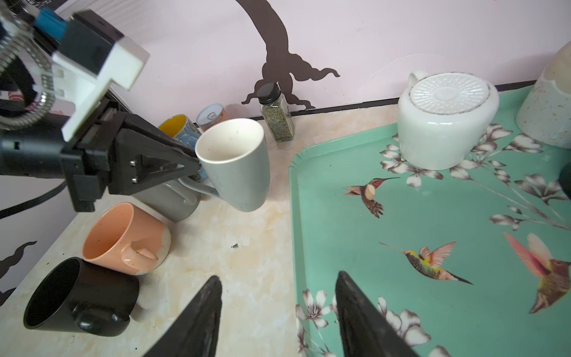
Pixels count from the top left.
Input: Which half, bottom or top, does the tray at x=498, y=196 occupy after the frame is given a three-quarter turn clockwise?
Output: top
Input: Which half of the frame is the better place to drop a tool that must not touch the black mug at x=84, y=299, left or right?
Output: right
Input: Scanning the photo from top to bottom, do you reach the black mug at x=84, y=299 after the white mug at x=230, y=149?
Output: yes
Input: Which side of the black mug at x=84, y=299, right or left from the camera's view, is farther from the white mug at x=230, y=149 for a hand to reach in?
Output: left
